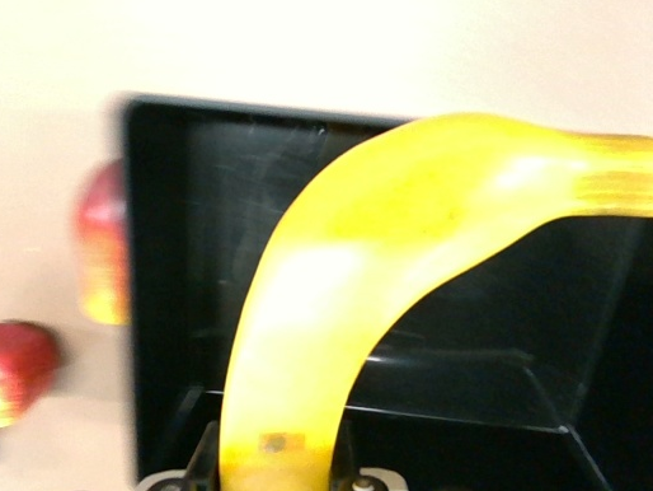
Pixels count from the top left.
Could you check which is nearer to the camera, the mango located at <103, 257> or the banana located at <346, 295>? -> The banana
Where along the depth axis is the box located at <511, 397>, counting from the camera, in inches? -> 14.9 inches
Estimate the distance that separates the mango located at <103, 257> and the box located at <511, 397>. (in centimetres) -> 31.1 centimetres
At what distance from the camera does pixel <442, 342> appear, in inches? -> 14.4 inches
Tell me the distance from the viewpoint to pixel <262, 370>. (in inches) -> 4.5 inches
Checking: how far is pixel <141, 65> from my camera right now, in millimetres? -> 314 millimetres
